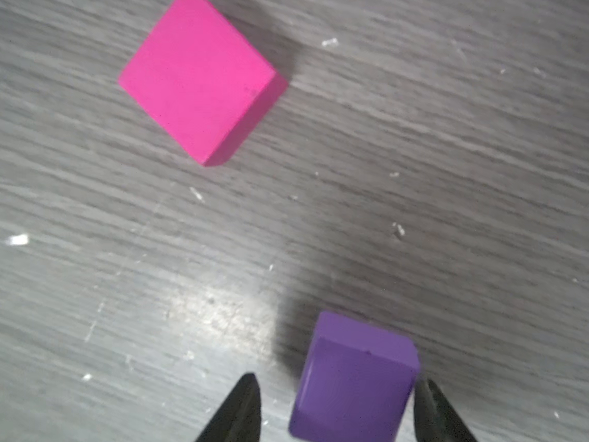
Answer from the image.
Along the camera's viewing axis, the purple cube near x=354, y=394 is 9.1 cm out.
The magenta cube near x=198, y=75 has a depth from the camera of 8.7 cm.
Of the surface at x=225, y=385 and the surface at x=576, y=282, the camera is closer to the surface at x=576, y=282.
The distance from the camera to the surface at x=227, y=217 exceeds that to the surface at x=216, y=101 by 2.1 cm.
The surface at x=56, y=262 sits 12.4 cm from the camera.
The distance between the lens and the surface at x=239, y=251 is 11.0 cm.
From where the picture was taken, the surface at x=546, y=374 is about 9.7 cm away.
